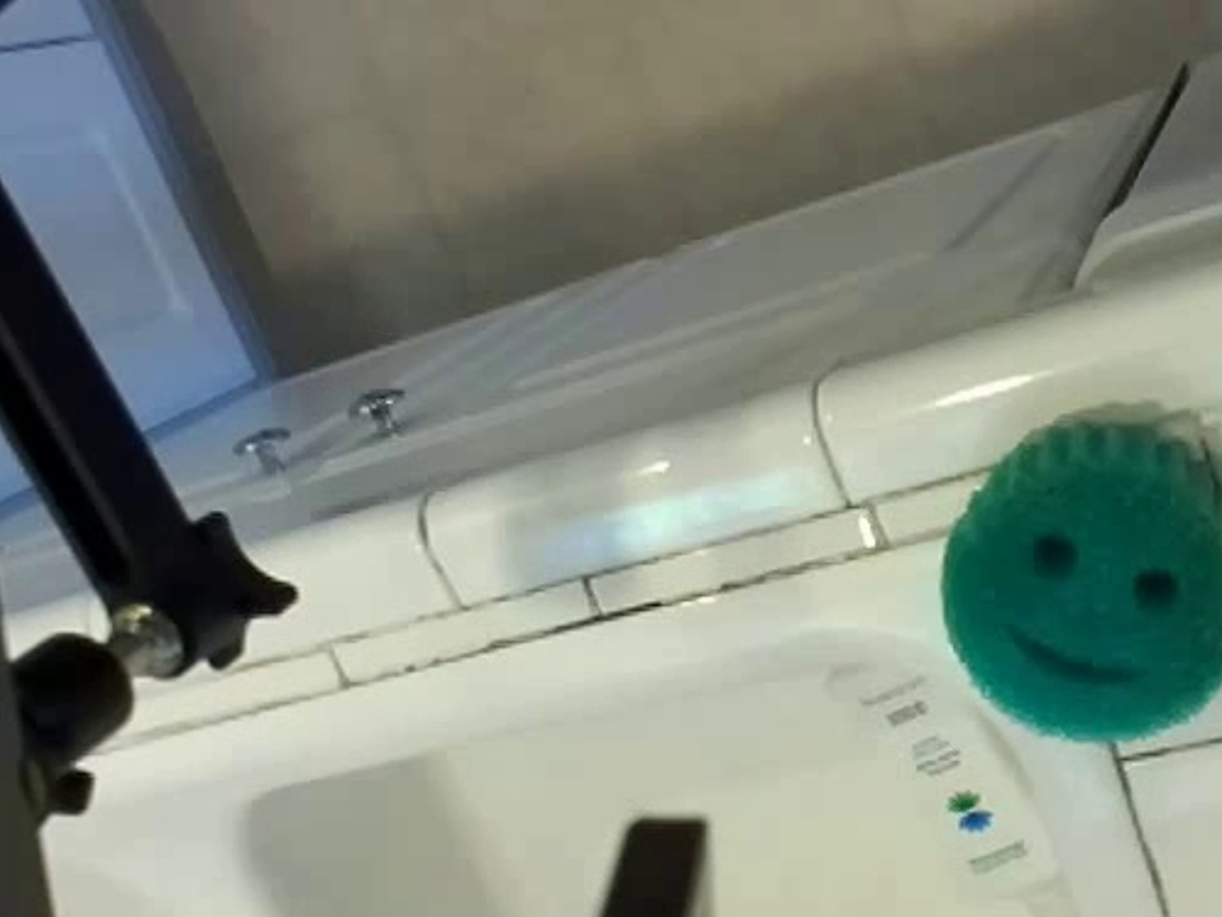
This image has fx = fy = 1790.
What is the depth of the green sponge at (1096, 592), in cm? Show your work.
Real size ≈ 10.0 cm
Opposite edges: (1096, 421), (1096, 739)
Apparent size = 739 - 421 = 318 px
Distance = focal length · real size / apparent size = 1790 · 10.0 / 318 = 56.3 cm
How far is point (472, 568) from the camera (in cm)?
65.3
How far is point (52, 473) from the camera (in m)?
0.453
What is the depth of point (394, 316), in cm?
163.4
